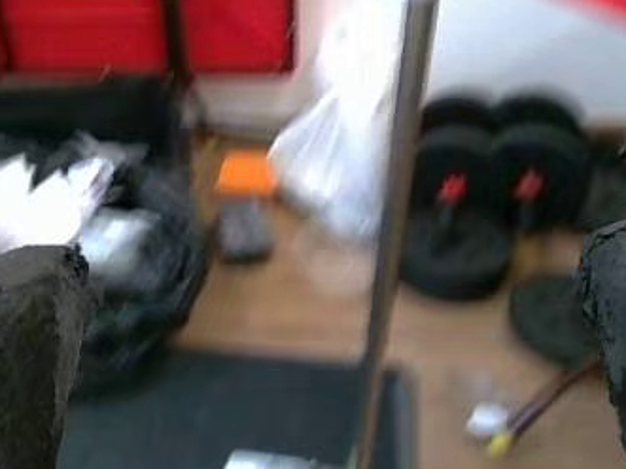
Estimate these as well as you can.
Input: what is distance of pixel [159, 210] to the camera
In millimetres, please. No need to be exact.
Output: 1137
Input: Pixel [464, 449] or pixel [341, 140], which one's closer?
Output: pixel [464, 449]
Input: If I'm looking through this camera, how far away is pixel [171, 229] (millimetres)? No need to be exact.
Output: 1112
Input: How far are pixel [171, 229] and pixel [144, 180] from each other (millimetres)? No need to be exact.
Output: 103
